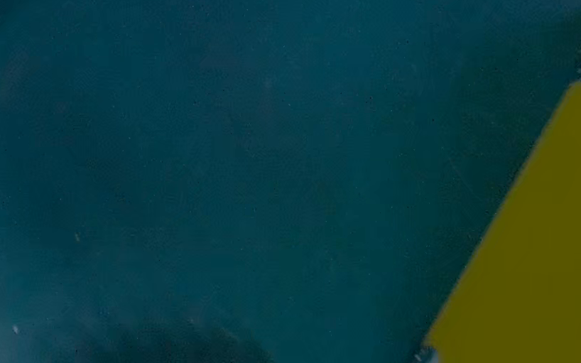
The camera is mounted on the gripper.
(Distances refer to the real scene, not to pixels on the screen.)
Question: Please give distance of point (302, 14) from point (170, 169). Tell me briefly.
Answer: roughly 2.6 inches

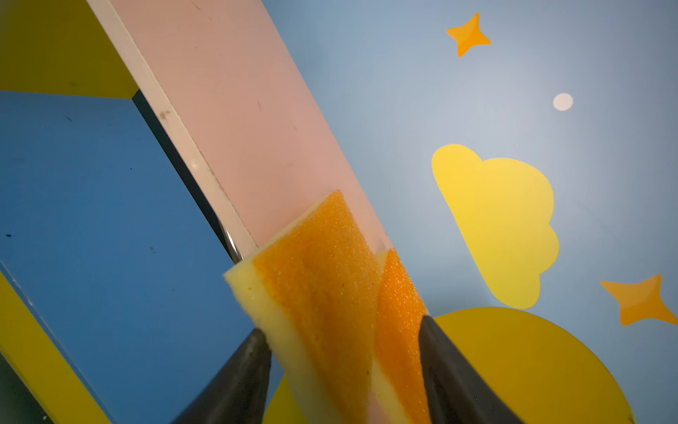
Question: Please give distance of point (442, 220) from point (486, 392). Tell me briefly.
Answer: roughly 13.9 inches

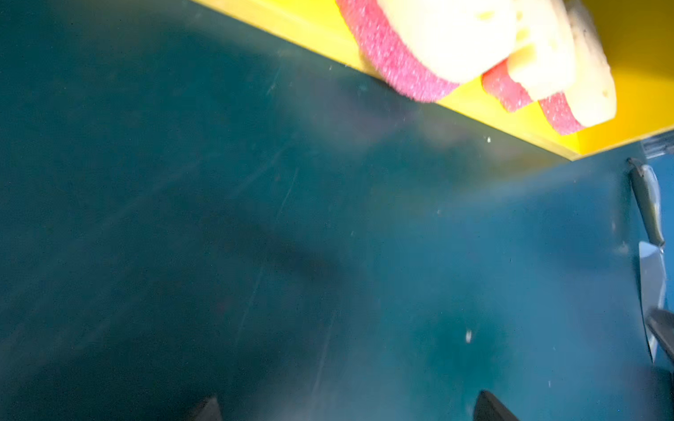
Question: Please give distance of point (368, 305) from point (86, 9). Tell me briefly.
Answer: roughly 5.6 inches

